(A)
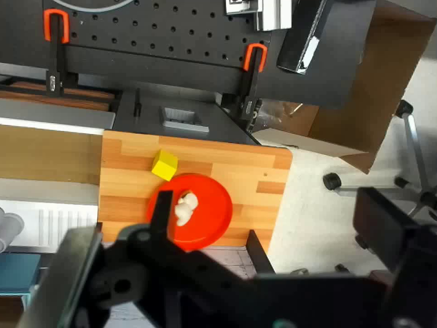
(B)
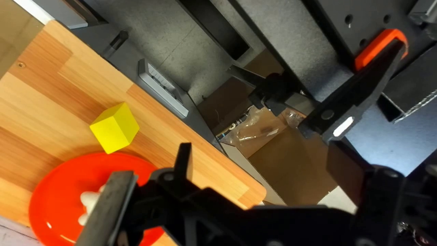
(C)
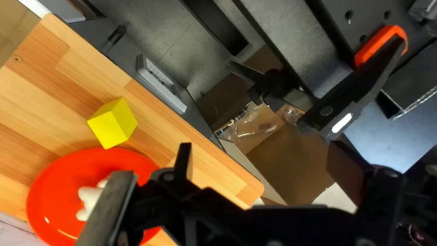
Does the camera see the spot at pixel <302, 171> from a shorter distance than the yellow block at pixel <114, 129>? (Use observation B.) No
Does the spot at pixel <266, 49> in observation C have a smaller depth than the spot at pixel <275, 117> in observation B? Yes
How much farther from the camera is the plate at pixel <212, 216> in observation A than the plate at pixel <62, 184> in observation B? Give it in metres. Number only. 0.406
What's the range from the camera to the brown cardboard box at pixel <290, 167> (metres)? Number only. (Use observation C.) 0.877
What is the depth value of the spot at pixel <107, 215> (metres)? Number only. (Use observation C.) 0.091
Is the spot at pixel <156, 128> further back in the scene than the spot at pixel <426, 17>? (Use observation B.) Yes
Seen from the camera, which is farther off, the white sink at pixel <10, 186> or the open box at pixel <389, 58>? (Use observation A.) open box
